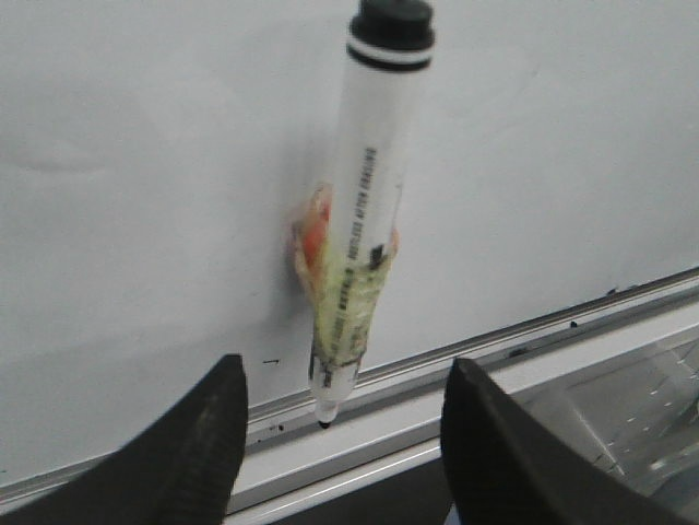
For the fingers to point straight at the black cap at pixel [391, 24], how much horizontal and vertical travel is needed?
Right: 0.7 cm and up: 7.4 cm
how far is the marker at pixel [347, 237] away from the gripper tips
3.4 cm
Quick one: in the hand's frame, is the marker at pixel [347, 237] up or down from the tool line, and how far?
Up: 2.9 cm
